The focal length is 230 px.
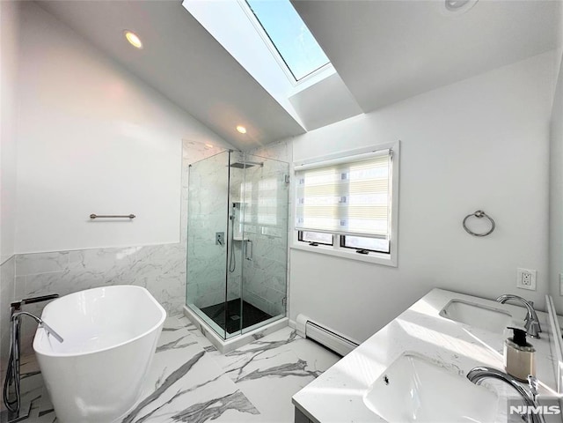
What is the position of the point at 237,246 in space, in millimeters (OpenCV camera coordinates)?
(-552, 440, 2852)

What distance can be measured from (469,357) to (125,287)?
2779 millimetres

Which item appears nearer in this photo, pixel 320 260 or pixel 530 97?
pixel 530 97

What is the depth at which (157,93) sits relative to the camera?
2.85 m

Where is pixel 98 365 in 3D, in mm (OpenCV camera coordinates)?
(-1042, 872, 1278)

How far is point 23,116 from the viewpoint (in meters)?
2.10

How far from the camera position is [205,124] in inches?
126

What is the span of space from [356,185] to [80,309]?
285 centimetres

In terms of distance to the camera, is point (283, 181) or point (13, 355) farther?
point (283, 181)

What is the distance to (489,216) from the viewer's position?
145 cm

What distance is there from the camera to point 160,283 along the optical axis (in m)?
2.89

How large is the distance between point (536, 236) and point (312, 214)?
1.68 meters

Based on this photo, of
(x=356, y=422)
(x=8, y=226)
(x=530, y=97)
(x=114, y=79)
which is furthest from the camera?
(x=114, y=79)

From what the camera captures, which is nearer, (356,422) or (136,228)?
(356,422)

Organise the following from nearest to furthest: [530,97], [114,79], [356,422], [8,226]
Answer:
[356,422]
[530,97]
[8,226]
[114,79]

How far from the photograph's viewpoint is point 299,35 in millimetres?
2062

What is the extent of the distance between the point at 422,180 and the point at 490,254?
64 centimetres

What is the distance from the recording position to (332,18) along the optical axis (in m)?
1.42

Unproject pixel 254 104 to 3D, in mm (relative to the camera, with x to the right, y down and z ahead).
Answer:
(-293, -1166, 2455)

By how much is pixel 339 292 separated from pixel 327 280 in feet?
0.53

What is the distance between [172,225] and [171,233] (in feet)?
0.35

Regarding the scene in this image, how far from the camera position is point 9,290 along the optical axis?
1942 millimetres

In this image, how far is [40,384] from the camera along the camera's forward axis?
5.89ft
